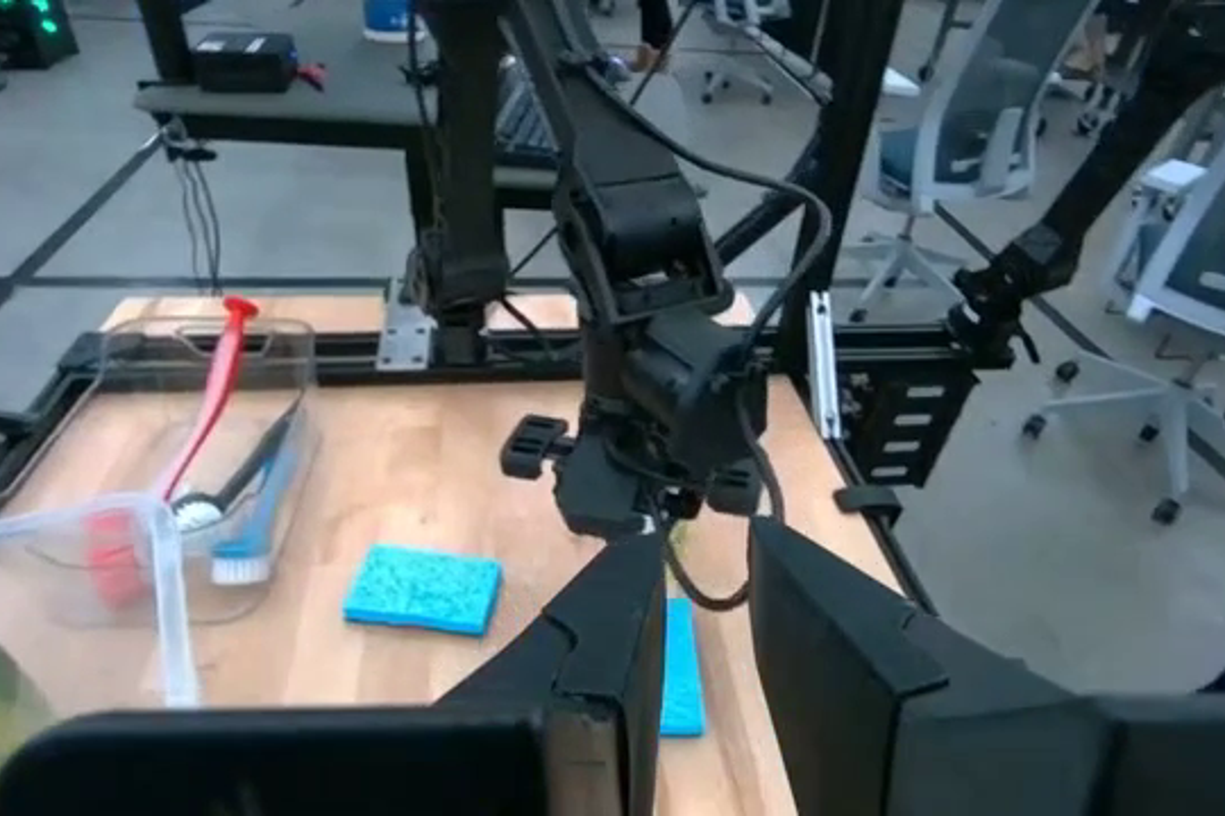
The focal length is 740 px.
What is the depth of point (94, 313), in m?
2.19
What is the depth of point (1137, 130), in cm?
66.5
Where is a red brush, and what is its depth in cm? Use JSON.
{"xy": [112, 547], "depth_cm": 43.0}
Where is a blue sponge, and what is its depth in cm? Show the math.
Position in the image: (420, 588)
Edges: (355, 582), (494, 598)
Size in pixels = sqrt((494 - 355)^2 + (598 - 582)^2) = 140 px
Physical size: about 10.4 cm
Distance = focal length * physical size / size in pixels = 740 * 10.4 / 140 = 55.0 cm
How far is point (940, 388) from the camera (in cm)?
85.7
